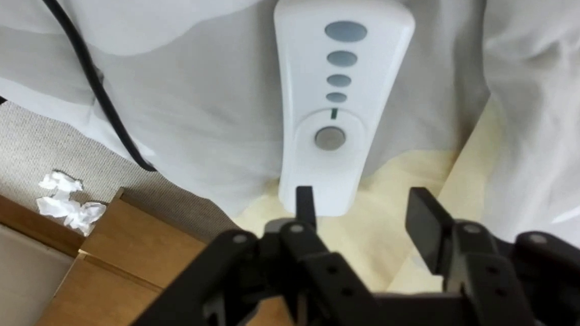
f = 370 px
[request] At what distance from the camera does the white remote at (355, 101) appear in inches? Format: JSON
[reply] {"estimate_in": 7.0}
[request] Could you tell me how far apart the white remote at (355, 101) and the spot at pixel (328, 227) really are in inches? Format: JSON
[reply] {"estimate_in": 4.0}
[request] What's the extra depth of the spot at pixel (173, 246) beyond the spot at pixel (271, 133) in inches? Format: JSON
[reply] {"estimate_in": 35.8}
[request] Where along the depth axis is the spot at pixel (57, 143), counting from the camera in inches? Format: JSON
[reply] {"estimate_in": 41.6}
